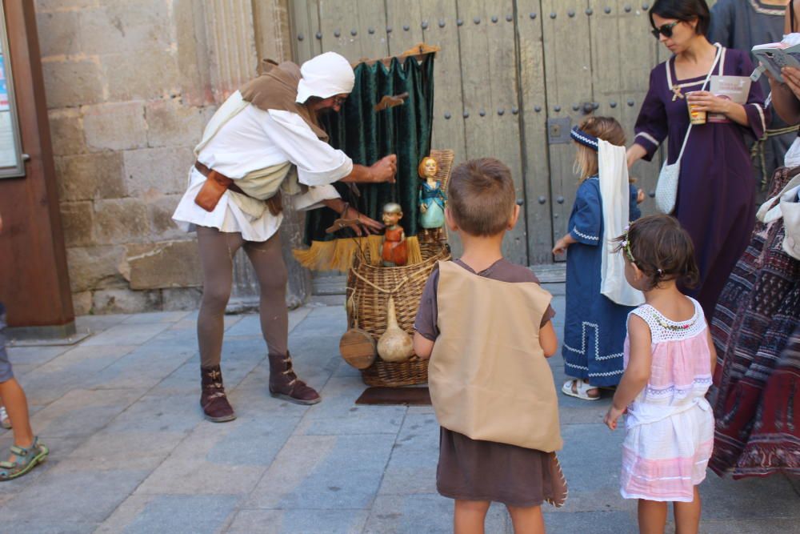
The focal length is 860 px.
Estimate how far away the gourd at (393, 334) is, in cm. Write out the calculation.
Edge pixels: (392, 296), (392, 362)
Physical size ≈ 30.6 cm
Apparent size = 362 − 296 = 66 px
Depth = focal length × physical size / apparent size = 860 × 30.6 / 66 = 398.7 cm
